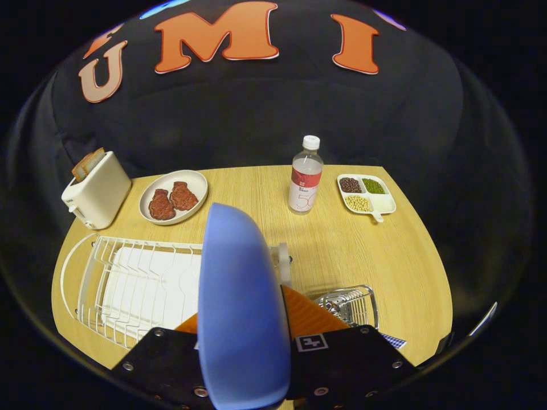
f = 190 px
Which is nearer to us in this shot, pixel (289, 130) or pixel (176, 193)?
Pixel (176, 193).

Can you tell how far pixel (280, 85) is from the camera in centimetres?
40.2 cm.

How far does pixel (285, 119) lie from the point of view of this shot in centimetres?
48.7 cm.

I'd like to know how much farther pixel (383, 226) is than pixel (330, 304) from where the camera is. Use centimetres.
14.0 cm.

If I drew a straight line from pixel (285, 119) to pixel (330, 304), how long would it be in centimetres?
52.5 cm.

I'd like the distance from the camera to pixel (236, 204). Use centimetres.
42.8 cm.

